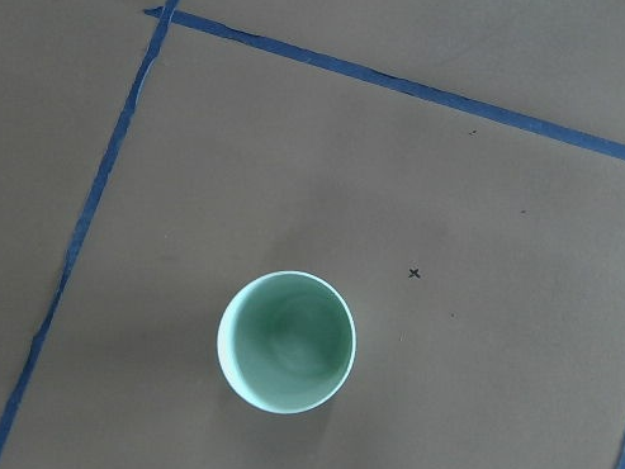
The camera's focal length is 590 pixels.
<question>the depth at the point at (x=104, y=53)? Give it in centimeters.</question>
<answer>44.7</answer>
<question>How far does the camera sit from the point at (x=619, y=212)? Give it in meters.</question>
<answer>0.379</answer>
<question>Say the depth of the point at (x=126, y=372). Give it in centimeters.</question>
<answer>41.7</answer>
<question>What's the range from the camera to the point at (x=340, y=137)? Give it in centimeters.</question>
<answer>41.3</answer>
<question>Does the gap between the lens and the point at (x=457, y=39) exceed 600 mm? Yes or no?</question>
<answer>No.</answer>
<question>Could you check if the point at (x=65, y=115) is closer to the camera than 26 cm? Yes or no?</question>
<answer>No.</answer>
